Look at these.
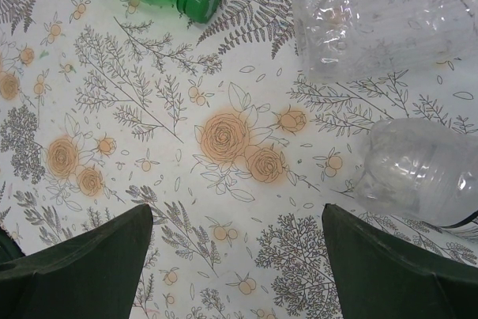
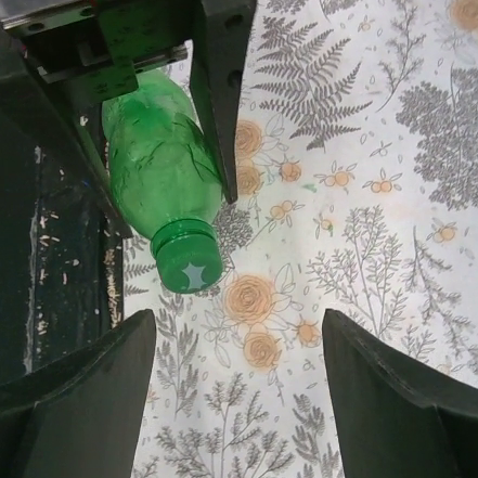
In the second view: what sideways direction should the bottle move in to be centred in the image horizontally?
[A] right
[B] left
[A] right
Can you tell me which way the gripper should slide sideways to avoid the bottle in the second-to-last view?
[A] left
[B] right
[A] left
